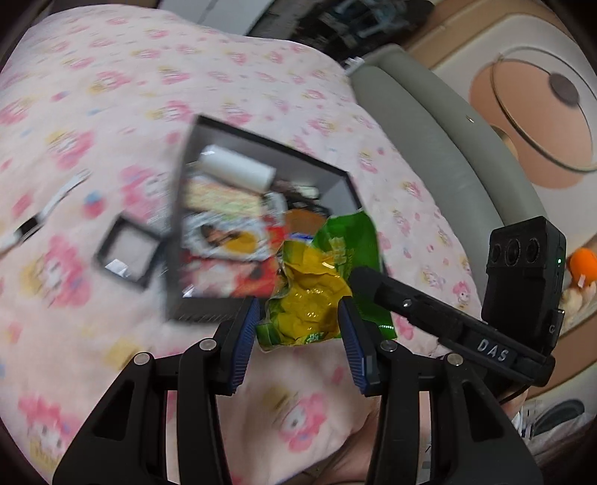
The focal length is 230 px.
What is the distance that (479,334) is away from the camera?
0.245 ft

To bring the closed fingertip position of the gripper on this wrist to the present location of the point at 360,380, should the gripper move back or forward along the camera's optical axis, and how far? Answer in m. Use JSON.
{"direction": "back", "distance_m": 0.061}

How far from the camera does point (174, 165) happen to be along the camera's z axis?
30.5cm

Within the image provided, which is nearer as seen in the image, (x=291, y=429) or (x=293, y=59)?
(x=291, y=429)

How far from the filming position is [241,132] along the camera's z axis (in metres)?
0.295

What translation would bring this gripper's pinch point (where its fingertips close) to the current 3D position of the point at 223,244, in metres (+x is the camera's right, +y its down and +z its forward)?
(-0.082, -0.033, 0.118)

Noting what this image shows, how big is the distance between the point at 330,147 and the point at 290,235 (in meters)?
0.416

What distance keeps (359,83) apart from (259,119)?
0.946m

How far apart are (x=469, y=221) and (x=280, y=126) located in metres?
0.716

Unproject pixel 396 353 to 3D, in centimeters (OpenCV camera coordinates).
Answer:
(3.5, 3.9, 6.9)

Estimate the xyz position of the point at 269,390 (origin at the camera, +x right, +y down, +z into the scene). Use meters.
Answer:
(-0.033, 0.179, 0.236)

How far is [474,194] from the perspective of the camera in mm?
668

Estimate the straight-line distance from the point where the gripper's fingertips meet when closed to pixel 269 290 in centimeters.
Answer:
12.4

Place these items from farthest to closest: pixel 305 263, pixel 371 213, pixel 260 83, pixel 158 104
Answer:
pixel 260 83
pixel 371 213
pixel 158 104
pixel 305 263

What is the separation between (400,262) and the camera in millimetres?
486

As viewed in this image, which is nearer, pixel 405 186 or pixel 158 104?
pixel 158 104

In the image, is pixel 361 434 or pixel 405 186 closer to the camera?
pixel 361 434

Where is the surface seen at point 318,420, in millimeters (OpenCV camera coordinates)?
(29, 236, 238)

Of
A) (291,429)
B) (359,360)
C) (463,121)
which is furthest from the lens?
(463,121)

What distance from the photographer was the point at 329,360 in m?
0.305

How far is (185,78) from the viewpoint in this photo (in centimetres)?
40.1

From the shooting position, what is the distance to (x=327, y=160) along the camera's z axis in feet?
1.907

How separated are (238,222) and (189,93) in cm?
36.8

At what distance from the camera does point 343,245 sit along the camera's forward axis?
0.494 ft

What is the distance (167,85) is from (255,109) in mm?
239

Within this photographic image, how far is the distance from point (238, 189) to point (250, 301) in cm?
23.6

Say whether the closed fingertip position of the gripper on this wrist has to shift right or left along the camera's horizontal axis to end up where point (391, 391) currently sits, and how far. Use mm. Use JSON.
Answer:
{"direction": "right", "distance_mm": 28}
